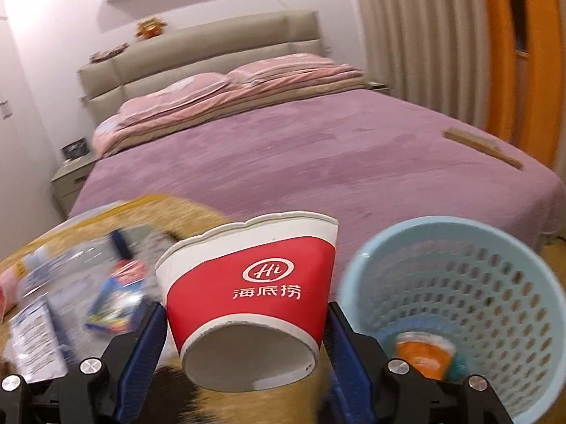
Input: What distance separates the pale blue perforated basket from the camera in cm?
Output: 32.2
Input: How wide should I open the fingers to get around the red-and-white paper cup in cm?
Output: 6.5
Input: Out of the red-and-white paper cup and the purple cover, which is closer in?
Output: red-and-white paper cup
